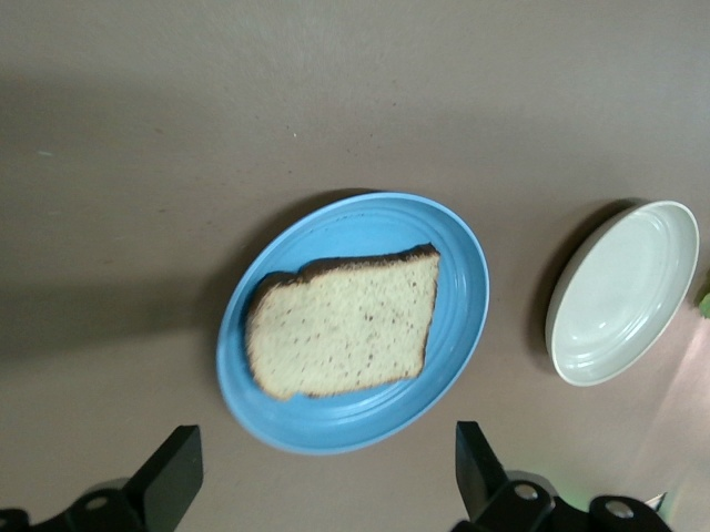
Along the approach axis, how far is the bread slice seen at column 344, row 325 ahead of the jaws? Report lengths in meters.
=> About 0.122 meters along the axis.
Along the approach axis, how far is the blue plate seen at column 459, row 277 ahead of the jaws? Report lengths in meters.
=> About 0.162 meters along the axis.
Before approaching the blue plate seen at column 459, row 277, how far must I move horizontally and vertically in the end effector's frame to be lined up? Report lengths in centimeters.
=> It's 8.6 centimeters right and 4.3 centimeters up in the gripper's frame.
